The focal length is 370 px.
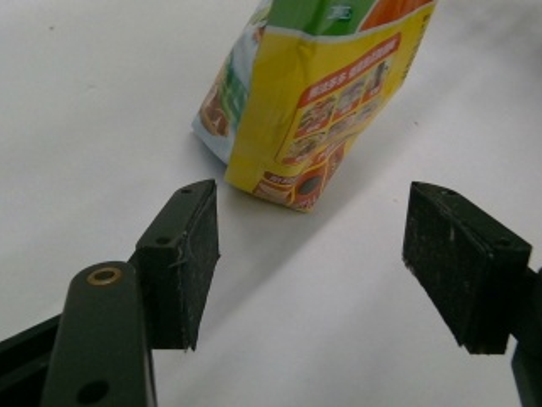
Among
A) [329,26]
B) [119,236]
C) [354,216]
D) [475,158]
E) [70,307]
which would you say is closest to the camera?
[70,307]

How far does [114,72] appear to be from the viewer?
0.202 m

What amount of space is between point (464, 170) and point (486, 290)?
0.180 meters

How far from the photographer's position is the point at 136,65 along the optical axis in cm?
20.7

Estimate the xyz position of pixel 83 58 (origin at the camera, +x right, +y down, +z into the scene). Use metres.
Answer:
(-0.103, -0.080, 0.201)

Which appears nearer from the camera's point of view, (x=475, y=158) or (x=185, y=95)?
(x=185, y=95)

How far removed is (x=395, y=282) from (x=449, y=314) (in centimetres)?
10.3

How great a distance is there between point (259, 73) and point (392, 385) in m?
0.142

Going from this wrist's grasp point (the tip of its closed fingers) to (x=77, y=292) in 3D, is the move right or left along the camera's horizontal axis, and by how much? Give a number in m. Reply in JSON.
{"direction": "left", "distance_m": 0.046}

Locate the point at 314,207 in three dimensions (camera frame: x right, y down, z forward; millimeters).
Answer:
(23, 2, 192)

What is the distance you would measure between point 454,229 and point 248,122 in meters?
0.070

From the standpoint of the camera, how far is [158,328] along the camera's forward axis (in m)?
0.078

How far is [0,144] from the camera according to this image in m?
0.168

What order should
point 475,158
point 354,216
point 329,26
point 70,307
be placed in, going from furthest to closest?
point 475,158 > point 354,216 > point 329,26 > point 70,307

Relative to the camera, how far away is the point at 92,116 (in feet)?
0.611

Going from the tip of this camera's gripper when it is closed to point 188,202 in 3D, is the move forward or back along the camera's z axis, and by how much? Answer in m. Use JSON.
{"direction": "back", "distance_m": 0.019}

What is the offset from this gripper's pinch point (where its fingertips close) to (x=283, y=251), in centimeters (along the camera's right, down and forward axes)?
(-0.6, 1.7, 6.5)

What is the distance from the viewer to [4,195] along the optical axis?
0.520ft

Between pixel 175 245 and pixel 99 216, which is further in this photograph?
pixel 99 216

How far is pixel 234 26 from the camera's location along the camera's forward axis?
24.0 centimetres

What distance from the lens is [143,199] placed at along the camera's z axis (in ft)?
0.565

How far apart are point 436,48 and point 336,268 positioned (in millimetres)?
206

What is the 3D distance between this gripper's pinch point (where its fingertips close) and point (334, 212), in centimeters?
8.4

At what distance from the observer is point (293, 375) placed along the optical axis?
0.501ft

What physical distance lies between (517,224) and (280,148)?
17.7 cm

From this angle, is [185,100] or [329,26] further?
[185,100]

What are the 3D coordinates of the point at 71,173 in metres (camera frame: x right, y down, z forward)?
(-0.092, -0.014, 0.170)
